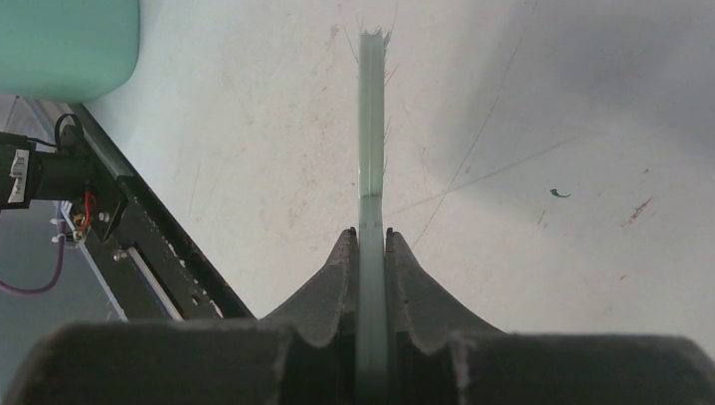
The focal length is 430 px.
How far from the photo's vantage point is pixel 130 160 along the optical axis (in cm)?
55.7

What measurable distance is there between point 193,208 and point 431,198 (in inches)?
11.21

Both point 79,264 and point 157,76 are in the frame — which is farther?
point 79,264

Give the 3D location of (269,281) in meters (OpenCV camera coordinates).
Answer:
(-0.082, 0.074, 0.412)

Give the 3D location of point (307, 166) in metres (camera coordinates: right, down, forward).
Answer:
(-0.045, -0.033, 0.394)

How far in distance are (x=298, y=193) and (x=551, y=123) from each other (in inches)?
8.77

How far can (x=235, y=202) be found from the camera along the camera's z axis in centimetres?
44.4

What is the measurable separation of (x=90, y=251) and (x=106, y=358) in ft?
2.142

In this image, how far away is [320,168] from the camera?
1.262ft

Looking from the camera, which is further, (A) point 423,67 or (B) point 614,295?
(A) point 423,67

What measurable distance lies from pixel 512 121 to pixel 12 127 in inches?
33.77

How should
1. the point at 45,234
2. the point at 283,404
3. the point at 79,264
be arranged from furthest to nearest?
the point at 45,234 → the point at 79,264 → the point at 283,404

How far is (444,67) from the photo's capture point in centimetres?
32.3

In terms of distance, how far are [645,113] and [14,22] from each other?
0.599 m

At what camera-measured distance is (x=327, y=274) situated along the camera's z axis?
10.4 centimetres

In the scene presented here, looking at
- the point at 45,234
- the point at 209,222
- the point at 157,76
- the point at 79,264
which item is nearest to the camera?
the point at 209,222

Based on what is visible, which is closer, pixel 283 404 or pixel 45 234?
pixel 283 404

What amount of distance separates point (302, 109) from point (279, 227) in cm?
11.2

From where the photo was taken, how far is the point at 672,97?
241 millimetres

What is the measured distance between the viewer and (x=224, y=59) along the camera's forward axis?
0.466 metres

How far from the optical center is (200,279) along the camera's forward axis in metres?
0.472

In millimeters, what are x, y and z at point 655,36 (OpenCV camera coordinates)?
(181, -101, 247)

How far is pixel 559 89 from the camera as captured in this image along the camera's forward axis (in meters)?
0.276
